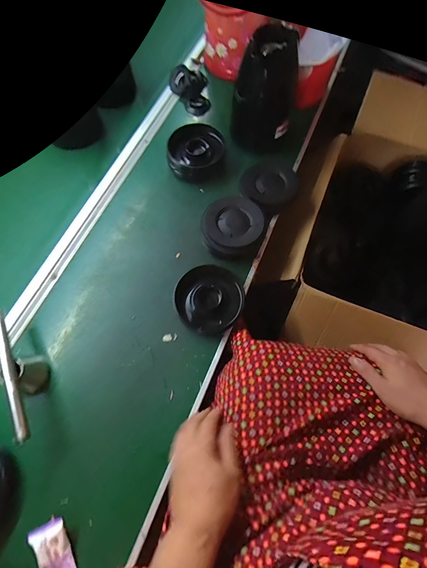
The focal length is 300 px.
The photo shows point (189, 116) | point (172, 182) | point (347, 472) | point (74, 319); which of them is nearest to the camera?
point (347, 472)

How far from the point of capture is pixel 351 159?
0.811 metres

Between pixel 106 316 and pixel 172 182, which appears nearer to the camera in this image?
pixel 106 316

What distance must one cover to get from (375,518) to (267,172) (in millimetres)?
588

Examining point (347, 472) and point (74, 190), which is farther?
point (74, 190)

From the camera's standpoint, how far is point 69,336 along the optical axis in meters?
0.525

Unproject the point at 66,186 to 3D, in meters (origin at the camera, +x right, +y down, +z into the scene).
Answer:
(-0.378, -0.251, 0.764)

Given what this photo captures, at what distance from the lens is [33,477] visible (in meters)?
0.445

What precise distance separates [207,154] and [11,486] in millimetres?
666

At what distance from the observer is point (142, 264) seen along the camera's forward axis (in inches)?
22.64

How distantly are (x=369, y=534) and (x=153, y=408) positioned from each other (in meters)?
0.363

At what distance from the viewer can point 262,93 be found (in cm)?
57.6

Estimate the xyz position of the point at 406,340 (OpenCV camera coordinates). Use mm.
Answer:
(366, 107, 564)

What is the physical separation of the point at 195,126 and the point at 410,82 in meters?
0.530

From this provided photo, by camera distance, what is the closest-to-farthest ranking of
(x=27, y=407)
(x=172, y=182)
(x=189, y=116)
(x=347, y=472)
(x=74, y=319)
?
(x=347, y=472) → (x=27, y=407) → (x=74, y=319) → (x=172, y=182) → (x=189, y=116)

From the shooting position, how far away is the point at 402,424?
1.302 ft

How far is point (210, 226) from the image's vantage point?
0.542 m

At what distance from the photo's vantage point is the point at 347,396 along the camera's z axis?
421 mm

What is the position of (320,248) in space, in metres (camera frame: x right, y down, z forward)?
(0.293, -0.098, 0.810)

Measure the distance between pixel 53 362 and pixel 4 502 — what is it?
0.658 feet

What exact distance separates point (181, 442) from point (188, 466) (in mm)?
40

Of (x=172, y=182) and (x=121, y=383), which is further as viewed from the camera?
(x=172, y=182)

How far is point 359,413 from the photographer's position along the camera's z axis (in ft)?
1.366
